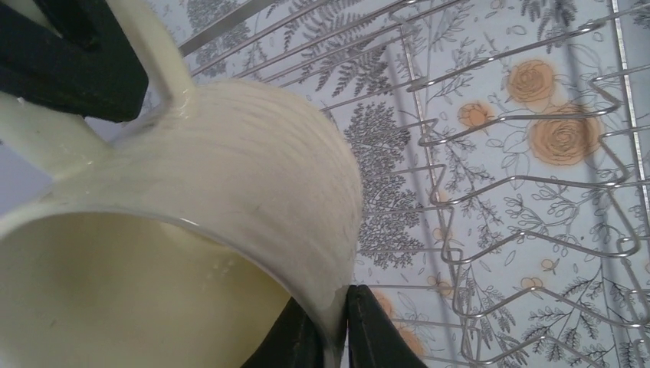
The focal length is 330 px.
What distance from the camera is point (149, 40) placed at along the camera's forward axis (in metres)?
0.092

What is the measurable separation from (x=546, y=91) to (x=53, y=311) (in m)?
0.270

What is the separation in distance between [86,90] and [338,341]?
0.248 feet

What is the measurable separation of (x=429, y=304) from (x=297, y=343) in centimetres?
24.9

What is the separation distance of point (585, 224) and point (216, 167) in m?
0.241

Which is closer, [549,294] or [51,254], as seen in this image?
[51,254]

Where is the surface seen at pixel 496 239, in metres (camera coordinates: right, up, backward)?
(0.126, -0.042, -0.244)

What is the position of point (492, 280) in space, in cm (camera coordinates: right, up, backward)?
(12.6, -7.4, -25.1)

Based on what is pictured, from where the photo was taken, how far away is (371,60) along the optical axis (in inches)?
10.55

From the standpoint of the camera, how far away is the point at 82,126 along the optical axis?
0.072m

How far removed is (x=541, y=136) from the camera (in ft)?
0.718

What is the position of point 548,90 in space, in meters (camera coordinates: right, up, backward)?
(0.144, 0.060, -0.212)

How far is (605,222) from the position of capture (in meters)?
0.210

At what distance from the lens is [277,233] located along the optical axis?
0.072m

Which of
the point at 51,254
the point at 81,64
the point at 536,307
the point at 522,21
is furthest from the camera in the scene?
the point at 536,307

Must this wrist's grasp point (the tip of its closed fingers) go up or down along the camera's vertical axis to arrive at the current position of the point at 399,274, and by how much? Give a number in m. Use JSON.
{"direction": "down", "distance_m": 0.045}

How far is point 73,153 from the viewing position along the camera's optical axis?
0.071 meters

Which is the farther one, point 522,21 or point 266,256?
point 522,21

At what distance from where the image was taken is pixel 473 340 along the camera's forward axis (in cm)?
26.6

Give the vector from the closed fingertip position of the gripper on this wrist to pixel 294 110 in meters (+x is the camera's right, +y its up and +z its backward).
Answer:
(-0.013, 0.060, -0.021)

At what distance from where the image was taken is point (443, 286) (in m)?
0.272

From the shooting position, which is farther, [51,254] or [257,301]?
[257,301]

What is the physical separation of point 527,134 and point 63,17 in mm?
245

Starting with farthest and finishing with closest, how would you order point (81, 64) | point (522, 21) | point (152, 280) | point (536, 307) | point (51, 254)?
1. point (536, 307)
2. point (522, 21)
3. point (152, 280)
4. point (51, 254)
5. point (81, 64)

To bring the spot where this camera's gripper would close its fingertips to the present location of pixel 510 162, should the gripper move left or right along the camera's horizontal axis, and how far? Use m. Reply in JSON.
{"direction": "right", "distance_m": 0.127}

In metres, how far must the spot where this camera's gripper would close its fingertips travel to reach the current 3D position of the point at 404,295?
0.216

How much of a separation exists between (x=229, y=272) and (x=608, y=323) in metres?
0.247
